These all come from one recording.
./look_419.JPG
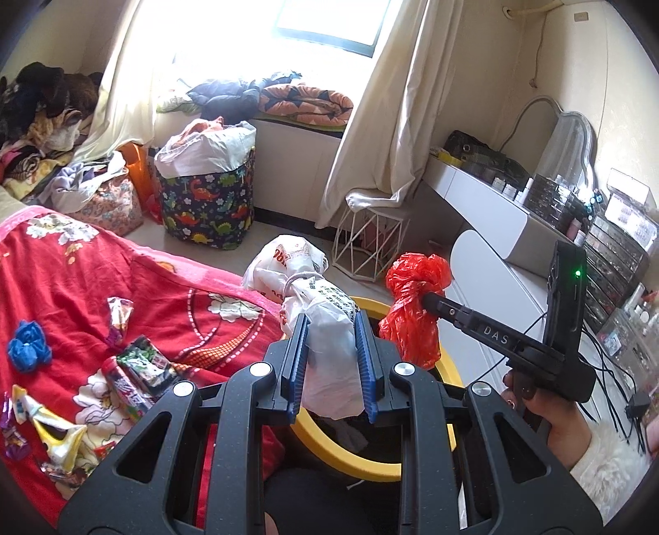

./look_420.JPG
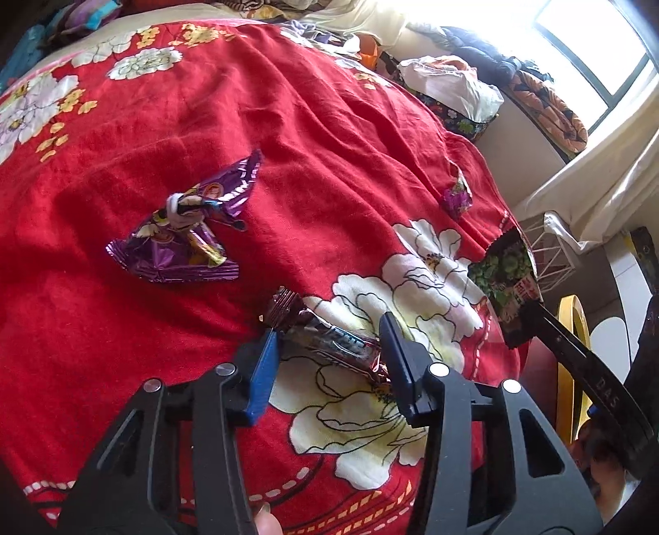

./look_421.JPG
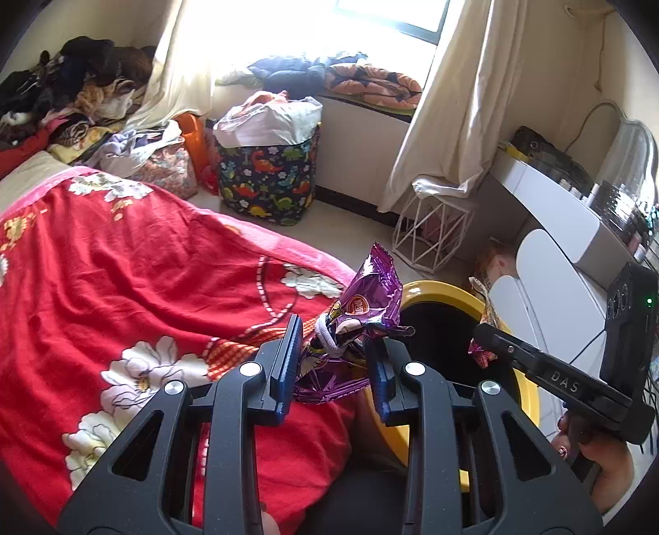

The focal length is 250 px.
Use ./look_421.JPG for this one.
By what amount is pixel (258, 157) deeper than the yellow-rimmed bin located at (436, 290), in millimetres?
~696 mm
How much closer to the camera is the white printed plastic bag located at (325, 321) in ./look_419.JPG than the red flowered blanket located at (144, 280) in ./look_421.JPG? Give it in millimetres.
126 mm
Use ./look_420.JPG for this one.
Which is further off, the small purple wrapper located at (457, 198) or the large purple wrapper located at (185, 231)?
The small purple wrapper
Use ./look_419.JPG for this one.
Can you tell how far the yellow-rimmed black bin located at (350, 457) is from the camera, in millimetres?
~184 mm
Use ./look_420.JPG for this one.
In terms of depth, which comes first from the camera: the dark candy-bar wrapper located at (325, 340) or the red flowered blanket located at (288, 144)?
The dark candy-bar wrapper
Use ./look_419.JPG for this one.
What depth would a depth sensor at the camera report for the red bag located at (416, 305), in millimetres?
~233 mm
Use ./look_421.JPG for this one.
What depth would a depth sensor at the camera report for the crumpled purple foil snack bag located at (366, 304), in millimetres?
~102 mm
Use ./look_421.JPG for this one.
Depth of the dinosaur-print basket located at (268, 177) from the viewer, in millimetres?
~1086 mm
